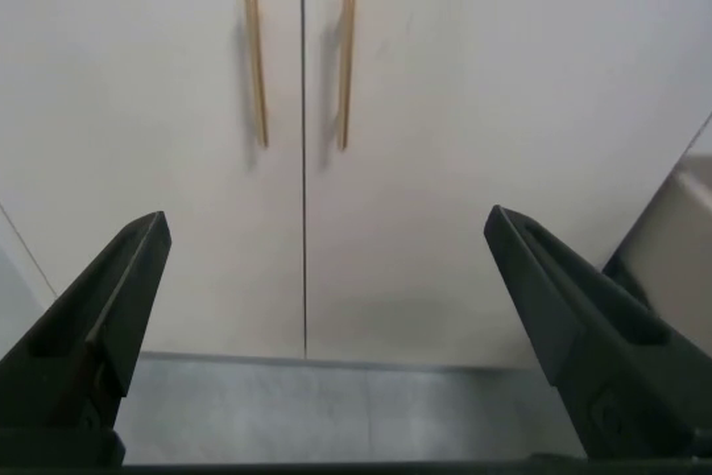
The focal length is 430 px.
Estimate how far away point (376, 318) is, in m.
0.62
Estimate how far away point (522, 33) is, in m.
0.35
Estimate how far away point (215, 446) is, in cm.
71.7
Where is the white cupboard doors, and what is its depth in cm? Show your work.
Location: (431, 158)
Edges: (307, 184), (661, 184)
Size in the image = 661 − 307 = 354 px
Actual size ≈ 36.7 cm
Depth = focal length × actual size ÷ size in the image = 430 × 36.7 ÷ 354 = 44.6 cm
